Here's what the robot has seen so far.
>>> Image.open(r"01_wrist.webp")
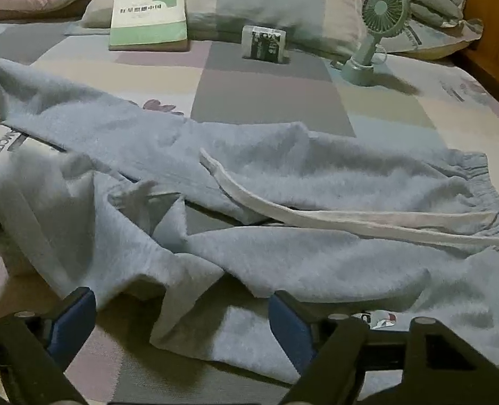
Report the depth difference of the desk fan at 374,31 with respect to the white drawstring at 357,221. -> 0.321 m more distance.
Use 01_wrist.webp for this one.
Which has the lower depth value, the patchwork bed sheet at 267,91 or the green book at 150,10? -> The nearer one is the patchwork bed sheet.
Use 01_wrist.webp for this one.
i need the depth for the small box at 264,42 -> Looks like 0.731 m.
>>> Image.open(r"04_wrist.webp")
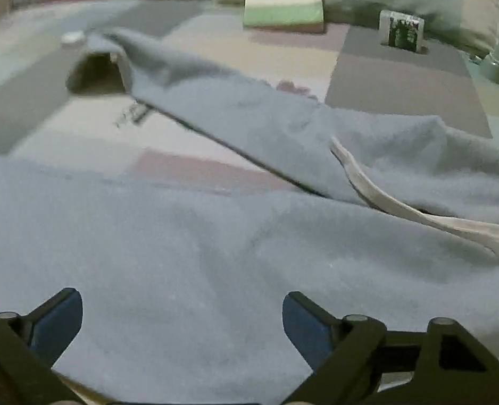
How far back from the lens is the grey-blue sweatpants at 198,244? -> It's 0.319 m away.
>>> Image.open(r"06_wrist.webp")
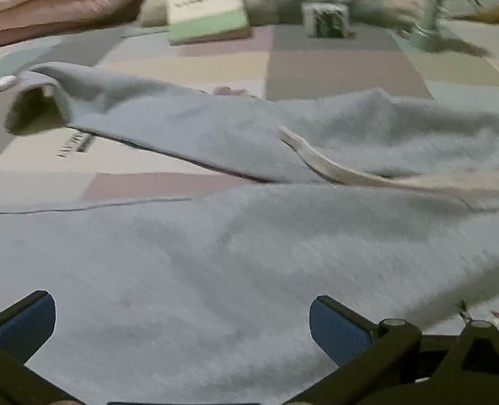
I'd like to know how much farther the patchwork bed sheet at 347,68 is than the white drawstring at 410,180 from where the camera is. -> The patchwork bed sheet at 347,68 sits 0.272 m further back.
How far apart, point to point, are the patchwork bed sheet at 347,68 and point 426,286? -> Close to 0.425 m.
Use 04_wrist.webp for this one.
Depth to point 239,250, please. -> Around 0.312 m.
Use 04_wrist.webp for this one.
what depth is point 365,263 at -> Its depth is about 0.291 m.
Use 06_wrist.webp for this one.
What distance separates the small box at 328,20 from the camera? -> Close to 0.682 m.
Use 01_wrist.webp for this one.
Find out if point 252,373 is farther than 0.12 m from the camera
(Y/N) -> Y
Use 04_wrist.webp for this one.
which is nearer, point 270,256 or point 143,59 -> Point 270,256 is closer.
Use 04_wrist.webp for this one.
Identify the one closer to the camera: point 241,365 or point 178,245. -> Point 241,365 is closer to the camera.
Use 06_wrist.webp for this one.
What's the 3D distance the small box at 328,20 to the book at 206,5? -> My estimate is 0.265 m.
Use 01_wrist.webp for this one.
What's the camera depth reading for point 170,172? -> About 0.405 m.
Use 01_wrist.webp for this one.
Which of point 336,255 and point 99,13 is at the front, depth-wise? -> Point 336,255 is in front.
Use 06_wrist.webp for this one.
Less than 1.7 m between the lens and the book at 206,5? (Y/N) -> Y
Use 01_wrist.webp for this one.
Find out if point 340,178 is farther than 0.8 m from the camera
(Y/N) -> N
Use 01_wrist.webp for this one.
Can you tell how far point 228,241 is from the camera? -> 0.296 m from the camera.
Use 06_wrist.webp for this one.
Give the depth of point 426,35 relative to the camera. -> It's 0.636 m away.
